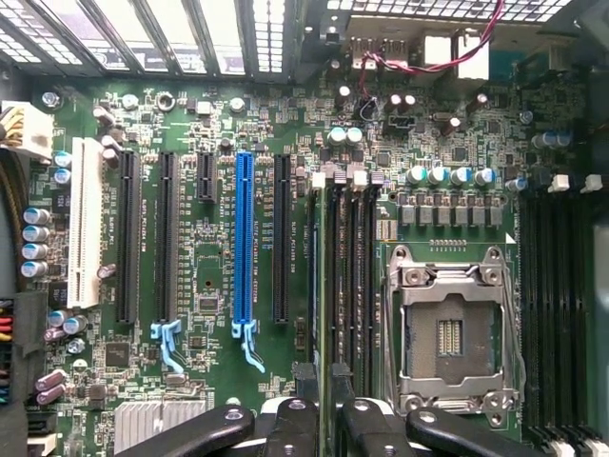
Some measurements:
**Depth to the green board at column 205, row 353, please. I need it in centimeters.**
20.6 cm

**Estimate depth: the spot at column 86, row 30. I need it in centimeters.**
16.7 cm

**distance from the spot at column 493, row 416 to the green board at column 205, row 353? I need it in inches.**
6.8 in

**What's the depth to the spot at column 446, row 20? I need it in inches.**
7.4 in

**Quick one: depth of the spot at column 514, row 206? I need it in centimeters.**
22.4 cm

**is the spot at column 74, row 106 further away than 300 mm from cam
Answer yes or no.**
no

